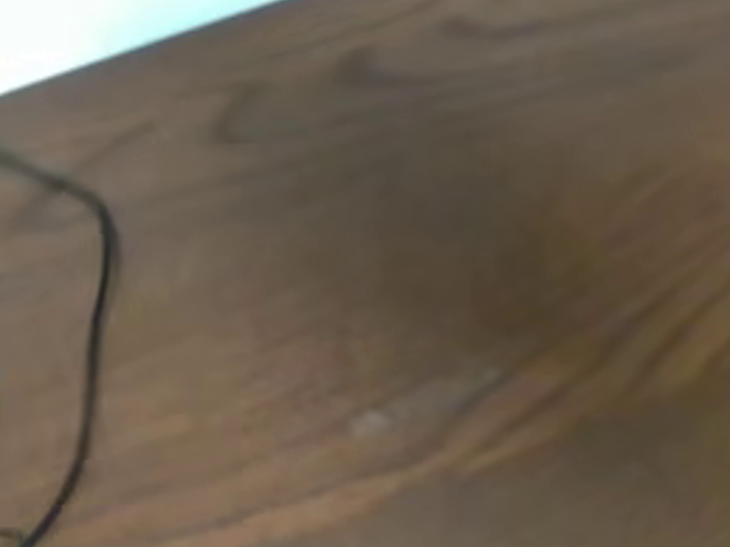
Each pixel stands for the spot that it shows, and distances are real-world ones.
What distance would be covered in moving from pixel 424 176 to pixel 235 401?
0.576ft

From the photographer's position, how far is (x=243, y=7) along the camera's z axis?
2.065ft

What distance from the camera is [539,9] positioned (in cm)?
60.8

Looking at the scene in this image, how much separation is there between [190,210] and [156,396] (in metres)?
0.120

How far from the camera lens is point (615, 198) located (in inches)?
20.97

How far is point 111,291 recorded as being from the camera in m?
0.544

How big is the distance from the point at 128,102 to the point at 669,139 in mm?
346

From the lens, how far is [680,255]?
1.675 feet

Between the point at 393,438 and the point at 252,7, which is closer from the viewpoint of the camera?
the point at 393,438

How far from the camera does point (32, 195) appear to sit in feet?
1.912

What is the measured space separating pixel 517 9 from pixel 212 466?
355 millimetres

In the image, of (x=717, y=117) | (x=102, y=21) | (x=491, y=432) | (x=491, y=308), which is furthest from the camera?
(x=102, y=21)

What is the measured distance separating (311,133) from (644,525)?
0.305m

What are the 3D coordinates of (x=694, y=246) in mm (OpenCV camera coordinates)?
(189, -15, 512)

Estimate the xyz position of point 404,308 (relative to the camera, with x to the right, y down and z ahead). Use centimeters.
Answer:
(2.3, 2.0, 51.6)

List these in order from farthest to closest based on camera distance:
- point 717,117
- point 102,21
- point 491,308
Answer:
point 102,21 → point 717,117 → point 491,308

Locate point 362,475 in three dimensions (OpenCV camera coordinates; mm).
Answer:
(-1, 104, 474)

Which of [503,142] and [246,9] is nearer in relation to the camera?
[503,142]

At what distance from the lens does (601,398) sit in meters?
0.477

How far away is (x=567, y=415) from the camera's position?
475mm

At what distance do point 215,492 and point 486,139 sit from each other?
0.262 metres

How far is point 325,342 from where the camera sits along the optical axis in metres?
0.512

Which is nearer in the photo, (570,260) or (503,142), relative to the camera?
(570,260)
